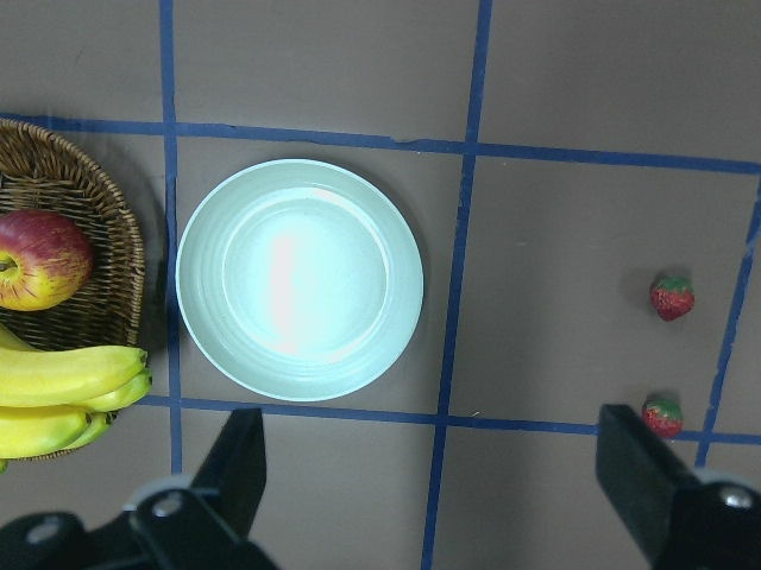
<question>How far in front of the tool tip does the plate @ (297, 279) sit along the approach axis, ignoring sideways offset, in cm?</question>
<answer>30 cm</answer>
<question>The plate is on the left or the right of the end effector?</question>
<answer>left</answer>
